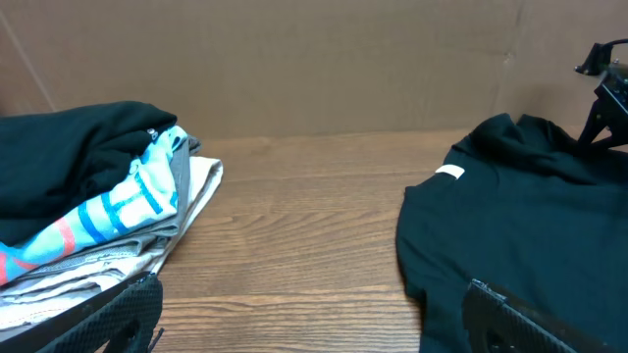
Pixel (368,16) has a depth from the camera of 50.7 cm.
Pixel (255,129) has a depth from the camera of 60.7 cm.
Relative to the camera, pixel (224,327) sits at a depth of 26.8 cm.
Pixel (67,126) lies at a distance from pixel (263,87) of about 30.4 cm.
